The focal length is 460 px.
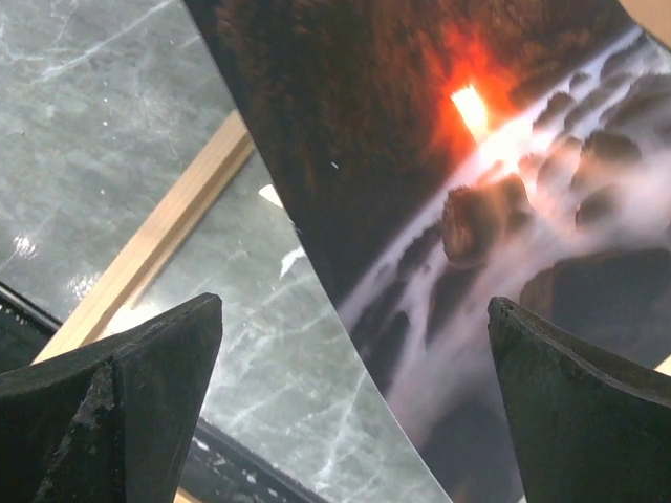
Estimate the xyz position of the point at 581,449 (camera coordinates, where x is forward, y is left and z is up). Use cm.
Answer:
(8.1, -4.6, -3.7)

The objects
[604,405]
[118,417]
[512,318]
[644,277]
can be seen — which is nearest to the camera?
[604,405]

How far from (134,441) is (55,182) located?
25.8cm

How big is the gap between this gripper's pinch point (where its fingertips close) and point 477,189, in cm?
17.6

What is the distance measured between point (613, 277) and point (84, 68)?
0.376 meters

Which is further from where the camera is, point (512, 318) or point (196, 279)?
point (196, 279)

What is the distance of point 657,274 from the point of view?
29.2cm

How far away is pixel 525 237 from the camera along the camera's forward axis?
0.962 feet

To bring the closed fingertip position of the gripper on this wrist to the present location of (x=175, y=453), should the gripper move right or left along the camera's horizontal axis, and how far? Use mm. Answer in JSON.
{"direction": "left", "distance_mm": 47}

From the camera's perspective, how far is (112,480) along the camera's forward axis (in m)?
0.092

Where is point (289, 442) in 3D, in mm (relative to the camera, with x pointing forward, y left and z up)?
(299, 29, -125)

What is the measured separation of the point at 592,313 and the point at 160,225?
0.283 metres

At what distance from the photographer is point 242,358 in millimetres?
301

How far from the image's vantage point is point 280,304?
30.3 cm

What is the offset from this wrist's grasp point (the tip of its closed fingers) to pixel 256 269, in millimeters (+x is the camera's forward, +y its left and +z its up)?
(154, 57, 6)

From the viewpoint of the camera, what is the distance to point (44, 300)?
299 millimetres

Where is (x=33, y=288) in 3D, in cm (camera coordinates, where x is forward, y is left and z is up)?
(29.9, 18.9, -2.3)

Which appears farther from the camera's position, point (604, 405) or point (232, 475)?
point (232, 475)

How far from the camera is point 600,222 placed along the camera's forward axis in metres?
0.294

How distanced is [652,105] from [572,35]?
7.4cm

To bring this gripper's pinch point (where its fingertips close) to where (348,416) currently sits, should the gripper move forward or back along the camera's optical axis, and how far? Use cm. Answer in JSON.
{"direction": "forward", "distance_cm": 15.2}

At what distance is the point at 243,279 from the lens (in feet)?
0.992

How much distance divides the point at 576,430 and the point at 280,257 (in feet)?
0.779

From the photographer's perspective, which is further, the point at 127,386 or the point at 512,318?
the point at 512,318

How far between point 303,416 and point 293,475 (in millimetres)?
38

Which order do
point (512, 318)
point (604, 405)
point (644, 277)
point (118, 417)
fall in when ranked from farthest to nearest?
point (644, 277), point (512, 318), point (118, 417), point (604, 405)

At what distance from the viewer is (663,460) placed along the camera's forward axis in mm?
57
